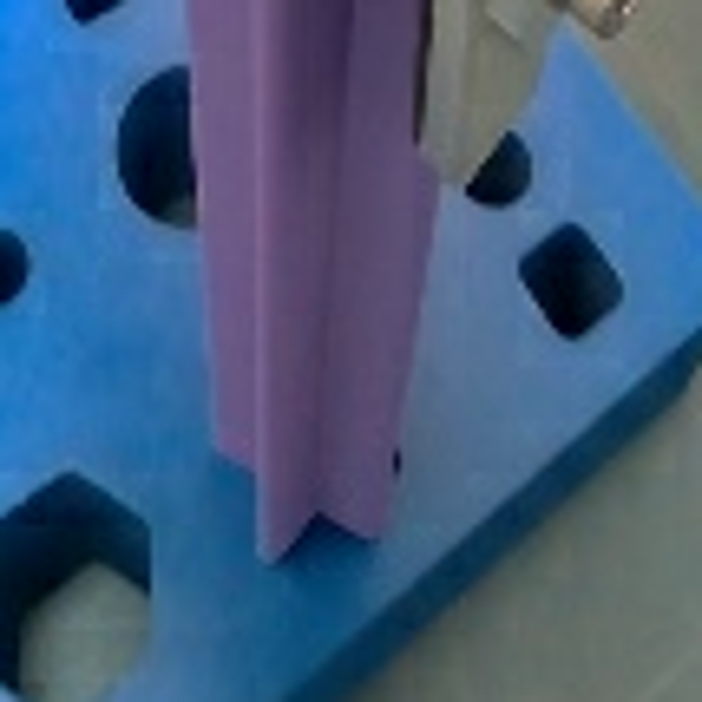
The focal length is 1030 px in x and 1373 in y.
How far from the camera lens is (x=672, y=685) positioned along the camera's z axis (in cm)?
29.0

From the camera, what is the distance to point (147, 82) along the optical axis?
287 mm

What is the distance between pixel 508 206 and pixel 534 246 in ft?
0.102

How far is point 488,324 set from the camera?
268mm

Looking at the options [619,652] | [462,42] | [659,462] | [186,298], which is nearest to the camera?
[462,42]

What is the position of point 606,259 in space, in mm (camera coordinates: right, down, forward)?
(68, -19, 279)

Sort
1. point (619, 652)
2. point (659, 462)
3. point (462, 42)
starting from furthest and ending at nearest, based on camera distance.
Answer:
point (659, 462)
point (619, 652)
point (462, 42)

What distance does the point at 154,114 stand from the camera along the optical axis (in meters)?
0.298

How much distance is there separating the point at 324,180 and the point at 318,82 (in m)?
0.017

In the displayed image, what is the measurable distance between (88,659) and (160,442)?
58mm

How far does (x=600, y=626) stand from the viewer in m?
0.294

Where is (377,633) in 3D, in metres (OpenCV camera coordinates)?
(0.006, 0.050, 0.252)

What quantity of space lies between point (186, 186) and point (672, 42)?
18.0cm

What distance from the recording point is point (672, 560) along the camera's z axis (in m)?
0.302

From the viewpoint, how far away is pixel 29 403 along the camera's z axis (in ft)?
0.817

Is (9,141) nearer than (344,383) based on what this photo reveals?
No

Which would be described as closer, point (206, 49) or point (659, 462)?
point (206, 49)

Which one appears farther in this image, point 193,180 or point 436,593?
point 193,180

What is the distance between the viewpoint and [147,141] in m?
0.303

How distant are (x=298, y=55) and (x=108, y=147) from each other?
0.162 meters

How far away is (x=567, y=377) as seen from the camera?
26.5 cm

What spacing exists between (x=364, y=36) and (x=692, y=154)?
250 mm

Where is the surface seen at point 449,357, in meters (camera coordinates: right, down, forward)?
(0.025, 0.001, 0.264)
